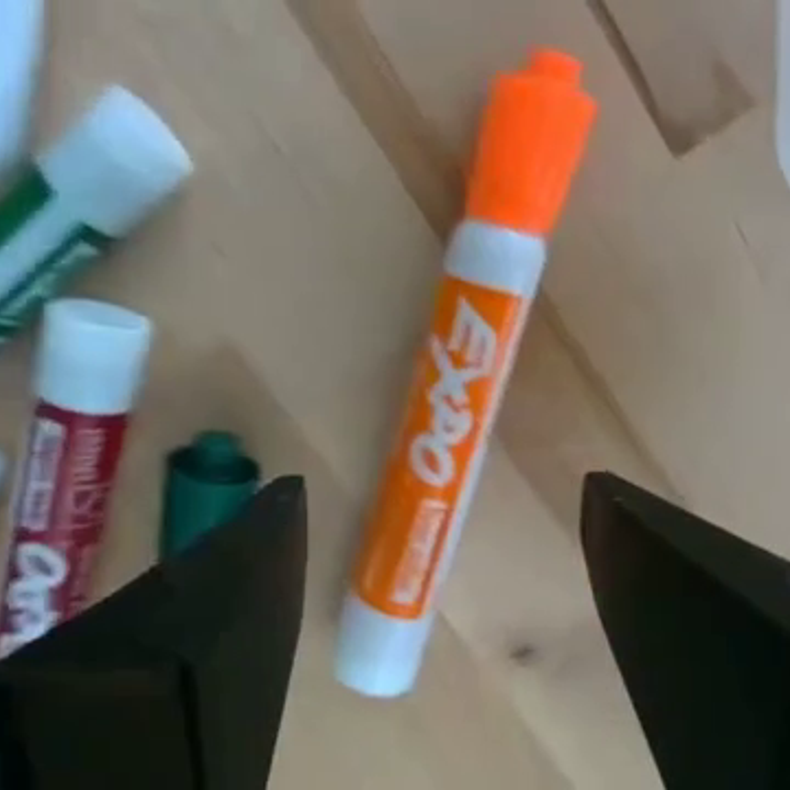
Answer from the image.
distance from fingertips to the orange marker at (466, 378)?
Roughly 26 mm.
